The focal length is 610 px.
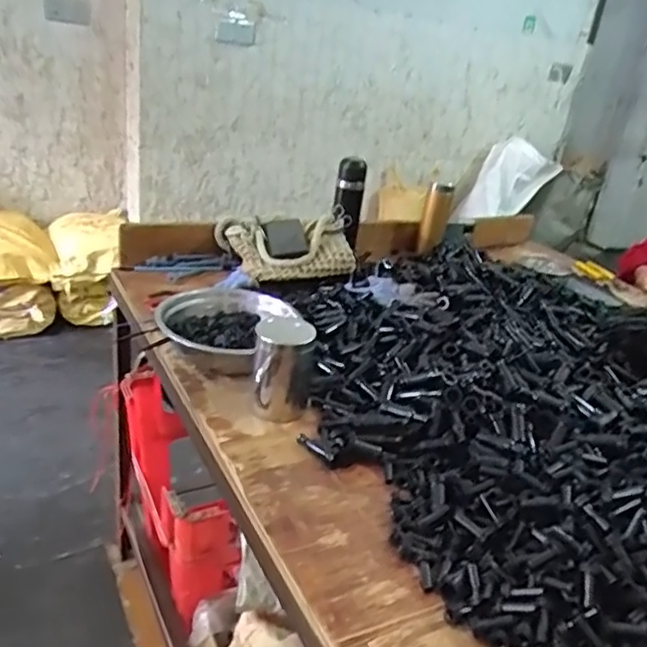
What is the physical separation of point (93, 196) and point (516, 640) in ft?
8.040

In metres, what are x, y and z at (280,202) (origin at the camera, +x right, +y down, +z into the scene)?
(-0.189, -0.533, 2.681)

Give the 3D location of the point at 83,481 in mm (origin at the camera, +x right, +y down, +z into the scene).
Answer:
(-648, 426, 1642)

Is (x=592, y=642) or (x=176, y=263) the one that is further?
(x=176, y=263)

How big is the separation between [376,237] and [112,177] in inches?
66.38

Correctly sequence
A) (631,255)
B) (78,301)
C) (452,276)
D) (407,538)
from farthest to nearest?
1. (78,301)
2. (631,255)
3. (452,276)
4. (407,538)

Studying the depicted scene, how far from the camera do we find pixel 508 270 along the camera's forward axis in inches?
45.59

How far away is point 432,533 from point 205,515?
0.450 m

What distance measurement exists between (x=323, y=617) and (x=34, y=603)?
109.7 centimetres

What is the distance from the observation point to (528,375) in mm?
827

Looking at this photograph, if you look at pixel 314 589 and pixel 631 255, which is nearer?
pixel 314 589

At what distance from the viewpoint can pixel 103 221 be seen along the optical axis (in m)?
2.660

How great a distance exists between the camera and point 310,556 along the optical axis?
0.608m

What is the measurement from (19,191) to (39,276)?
0.478 metres

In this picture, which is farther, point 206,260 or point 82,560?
point 82,560

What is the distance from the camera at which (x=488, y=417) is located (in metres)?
0.752

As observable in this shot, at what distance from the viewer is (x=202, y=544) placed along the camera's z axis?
1.018 m

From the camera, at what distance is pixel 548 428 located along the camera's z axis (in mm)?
733

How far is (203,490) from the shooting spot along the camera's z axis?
1454 millimetres

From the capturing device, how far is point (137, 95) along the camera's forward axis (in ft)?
8.076

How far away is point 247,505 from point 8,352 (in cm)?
183.3

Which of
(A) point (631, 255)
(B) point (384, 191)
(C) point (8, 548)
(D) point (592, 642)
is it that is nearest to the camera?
(D) point (592, 642)

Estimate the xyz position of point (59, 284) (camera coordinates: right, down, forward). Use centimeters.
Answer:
(-97.4, -14.2, 223.7)
